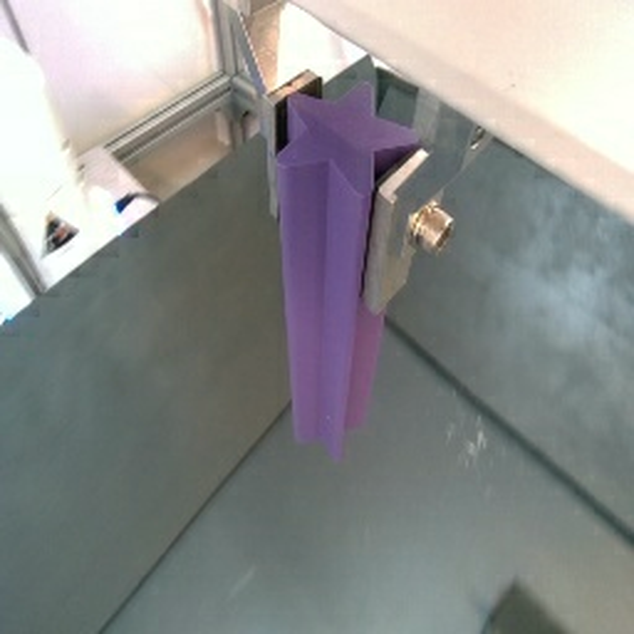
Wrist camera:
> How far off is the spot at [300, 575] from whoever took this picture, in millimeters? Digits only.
366
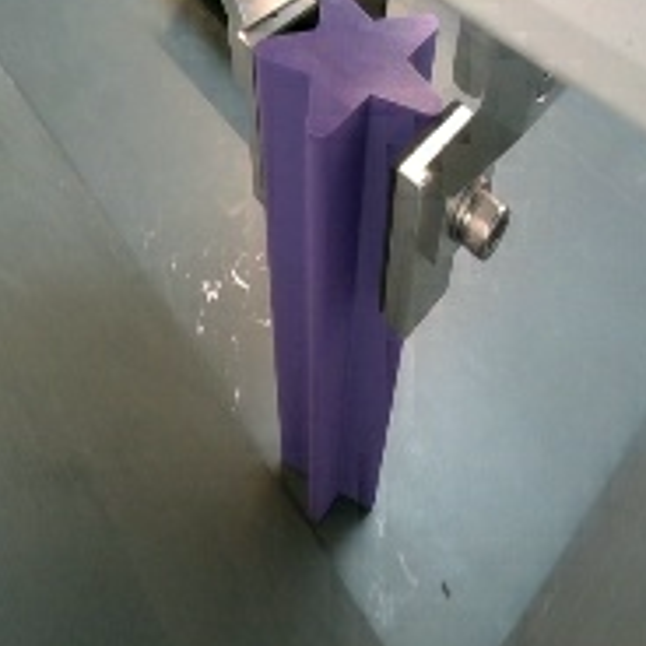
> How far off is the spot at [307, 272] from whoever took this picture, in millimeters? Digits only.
134
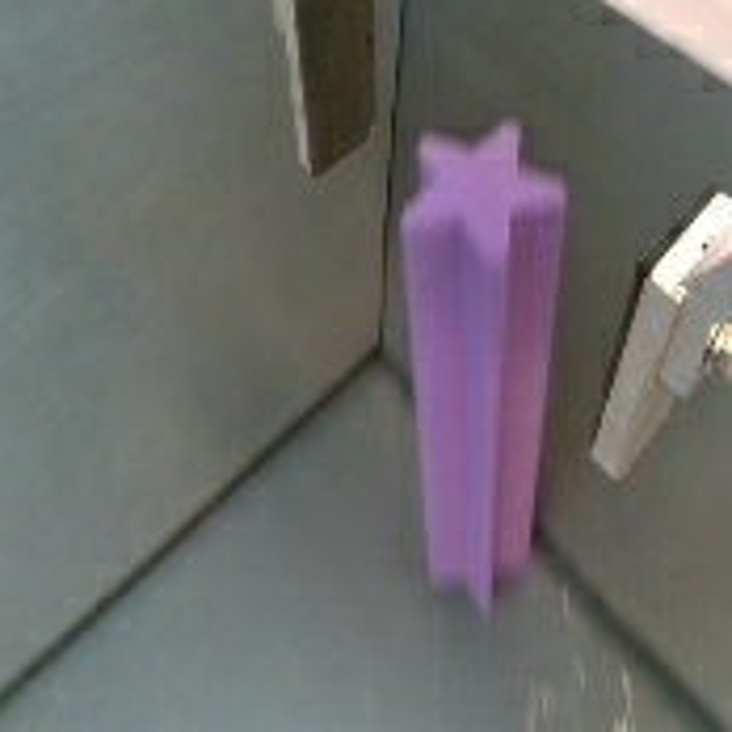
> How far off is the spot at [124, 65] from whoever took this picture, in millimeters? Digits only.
295
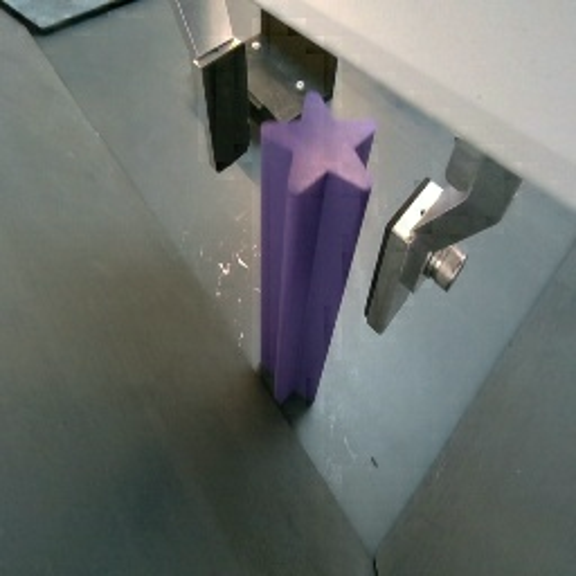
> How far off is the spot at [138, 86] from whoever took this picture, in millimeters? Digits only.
382
